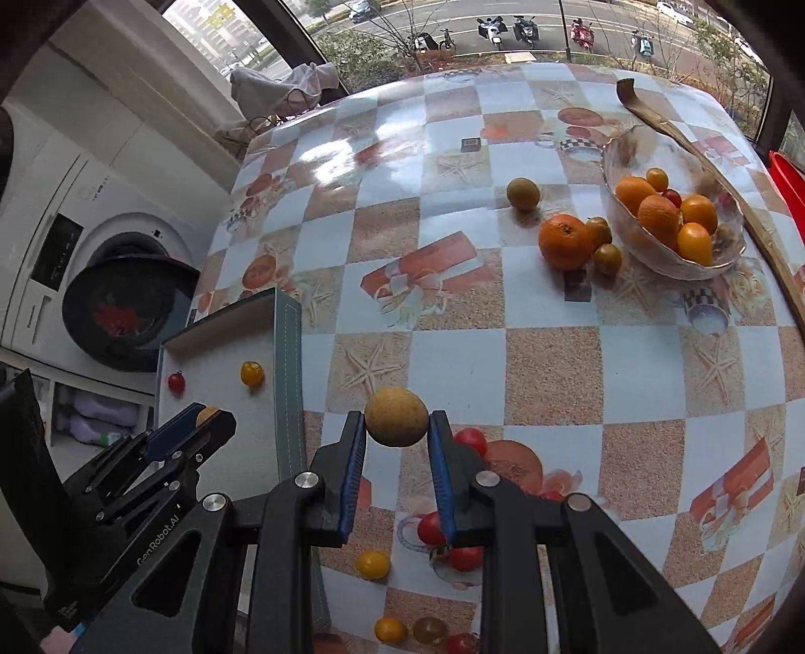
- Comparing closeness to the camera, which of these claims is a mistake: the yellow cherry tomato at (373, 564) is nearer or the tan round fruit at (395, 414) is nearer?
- The yellow cherry tomato is nearer.
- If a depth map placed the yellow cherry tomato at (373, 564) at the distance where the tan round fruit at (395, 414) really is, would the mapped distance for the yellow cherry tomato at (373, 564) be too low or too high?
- Too low.
